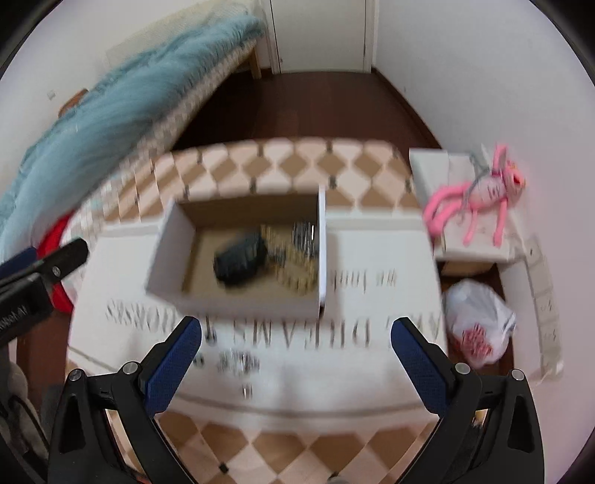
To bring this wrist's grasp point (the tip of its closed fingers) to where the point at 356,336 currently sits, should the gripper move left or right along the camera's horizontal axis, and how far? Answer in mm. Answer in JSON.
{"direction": "right", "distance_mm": 63}

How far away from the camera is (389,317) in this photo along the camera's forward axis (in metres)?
0.23

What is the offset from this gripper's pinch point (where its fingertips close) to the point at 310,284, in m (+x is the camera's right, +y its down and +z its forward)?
(0.015, -0.002, 0.124)

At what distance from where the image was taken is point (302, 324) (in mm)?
237

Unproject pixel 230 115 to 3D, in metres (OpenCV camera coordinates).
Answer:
(-0.435, -0.915, 1.287)

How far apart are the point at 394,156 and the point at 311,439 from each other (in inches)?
16.85

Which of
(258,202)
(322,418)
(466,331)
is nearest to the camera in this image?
(322,418)

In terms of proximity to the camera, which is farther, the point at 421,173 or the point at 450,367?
the point at 421,173

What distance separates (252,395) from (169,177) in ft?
1.27

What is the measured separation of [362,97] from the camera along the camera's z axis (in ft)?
4.30

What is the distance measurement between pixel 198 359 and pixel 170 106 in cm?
67.2

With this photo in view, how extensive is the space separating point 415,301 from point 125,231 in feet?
1.50

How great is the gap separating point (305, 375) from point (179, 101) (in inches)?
31.48

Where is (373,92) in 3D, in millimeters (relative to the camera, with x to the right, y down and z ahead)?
(588, -1219, 1358)

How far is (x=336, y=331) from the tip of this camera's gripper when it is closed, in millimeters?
119

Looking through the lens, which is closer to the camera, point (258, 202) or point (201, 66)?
point (258, 202)

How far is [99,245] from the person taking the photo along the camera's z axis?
0.31 m

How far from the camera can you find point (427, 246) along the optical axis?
26.8 cm

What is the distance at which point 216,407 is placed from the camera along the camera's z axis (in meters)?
0.20

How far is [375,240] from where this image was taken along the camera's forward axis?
277 millimetres

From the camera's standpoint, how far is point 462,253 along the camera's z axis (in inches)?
20.22

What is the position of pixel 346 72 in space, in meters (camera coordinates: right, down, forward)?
(0.473, -1.676, 1.603)

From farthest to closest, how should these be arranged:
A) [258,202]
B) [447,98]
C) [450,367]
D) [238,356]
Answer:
1. [447,98]
2. [258,202]
3. [238,356]
4. [450,367]

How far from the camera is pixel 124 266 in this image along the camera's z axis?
11.35 inches

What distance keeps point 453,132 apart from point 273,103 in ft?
3.73

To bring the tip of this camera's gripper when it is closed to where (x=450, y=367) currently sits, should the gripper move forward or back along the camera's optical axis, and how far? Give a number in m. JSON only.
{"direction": "back", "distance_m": 0.066}

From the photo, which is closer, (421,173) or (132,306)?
(132,306)
